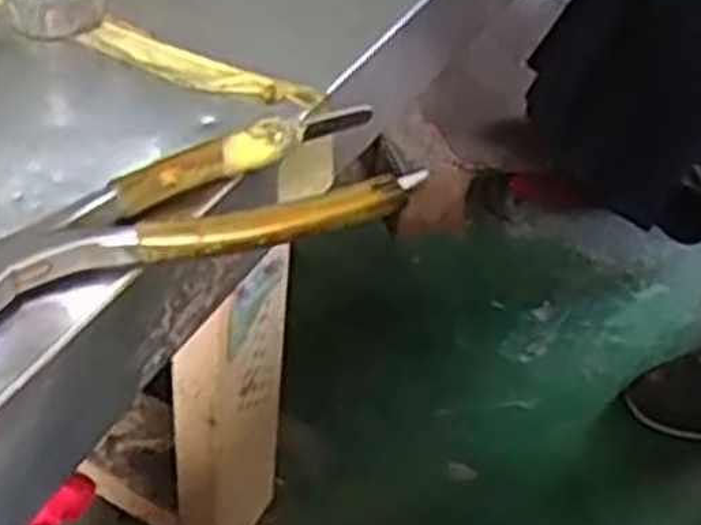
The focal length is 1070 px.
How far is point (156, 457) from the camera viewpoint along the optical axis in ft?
3.355

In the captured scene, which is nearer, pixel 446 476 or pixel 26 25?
pixel 26 25

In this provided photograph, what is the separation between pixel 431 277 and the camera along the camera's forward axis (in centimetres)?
133.4

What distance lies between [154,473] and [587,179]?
2.179 feet

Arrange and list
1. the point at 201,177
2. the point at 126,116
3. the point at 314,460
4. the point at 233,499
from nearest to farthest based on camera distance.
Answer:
the point at 201,177, the point at 126,116, the point at 233,499, the point at 314,460

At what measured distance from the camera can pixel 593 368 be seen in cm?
125.9

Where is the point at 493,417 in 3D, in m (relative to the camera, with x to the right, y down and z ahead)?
(0.159, 0.174, 1.213)

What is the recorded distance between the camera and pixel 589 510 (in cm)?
113.4

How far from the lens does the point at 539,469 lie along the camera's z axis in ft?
3.792

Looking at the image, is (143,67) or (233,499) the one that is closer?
(143,67)

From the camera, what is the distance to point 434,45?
136.6 centimetres

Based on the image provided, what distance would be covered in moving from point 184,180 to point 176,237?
34mm

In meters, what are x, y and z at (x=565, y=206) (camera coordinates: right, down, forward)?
(0.283, -0.074, 1.424)

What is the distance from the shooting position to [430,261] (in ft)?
4.448

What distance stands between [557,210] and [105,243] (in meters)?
1.129

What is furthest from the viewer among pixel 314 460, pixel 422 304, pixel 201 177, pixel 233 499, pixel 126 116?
pixel 422 304

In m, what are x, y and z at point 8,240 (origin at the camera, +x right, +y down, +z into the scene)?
(-0.119, -0.008, 0.368)

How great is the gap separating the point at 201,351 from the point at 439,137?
2.077 ft

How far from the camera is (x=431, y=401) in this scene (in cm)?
122.3

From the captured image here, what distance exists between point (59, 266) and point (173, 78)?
0.403 feet

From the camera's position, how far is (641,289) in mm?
1370

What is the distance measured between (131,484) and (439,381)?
1.300ft
